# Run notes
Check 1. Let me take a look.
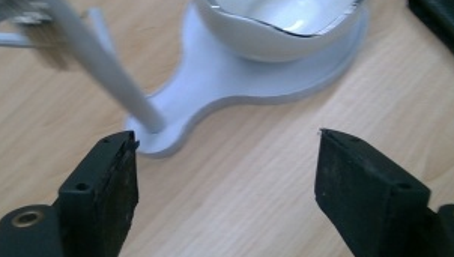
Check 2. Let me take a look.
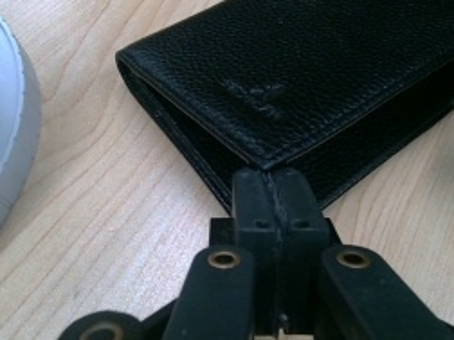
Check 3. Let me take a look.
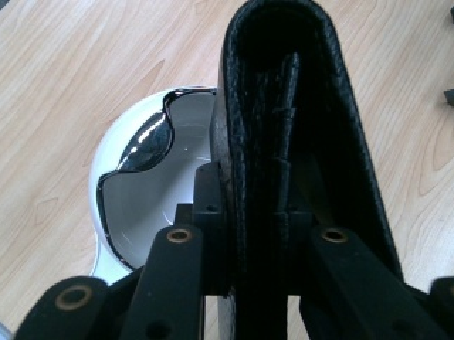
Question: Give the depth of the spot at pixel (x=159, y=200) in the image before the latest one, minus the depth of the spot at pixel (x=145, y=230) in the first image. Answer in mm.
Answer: -122 mm.

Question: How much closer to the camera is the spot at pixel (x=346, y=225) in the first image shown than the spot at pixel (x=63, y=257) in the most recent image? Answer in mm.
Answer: 175 mm.

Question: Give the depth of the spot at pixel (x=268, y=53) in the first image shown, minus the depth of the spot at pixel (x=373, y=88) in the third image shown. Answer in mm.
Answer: -66 mm.

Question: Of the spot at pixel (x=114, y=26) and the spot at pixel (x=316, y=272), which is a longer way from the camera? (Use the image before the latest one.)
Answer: The spot at pixel (x=114, y=26).

